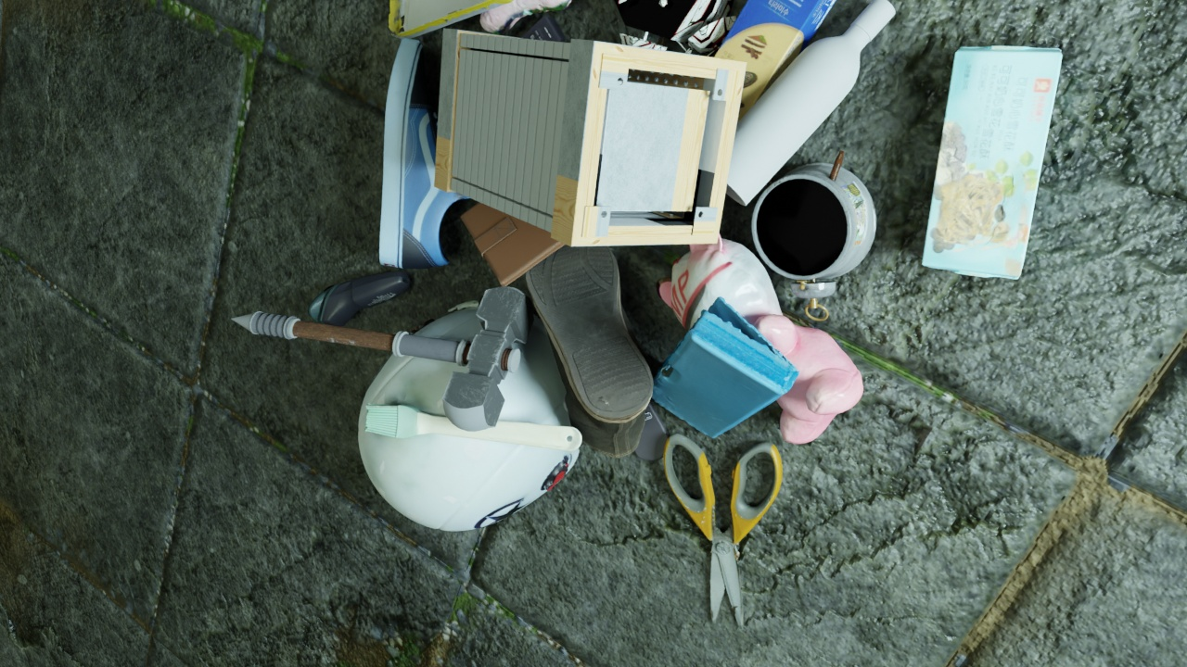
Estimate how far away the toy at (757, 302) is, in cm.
76.8
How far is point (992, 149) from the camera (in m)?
0.65
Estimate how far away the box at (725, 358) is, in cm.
75.0
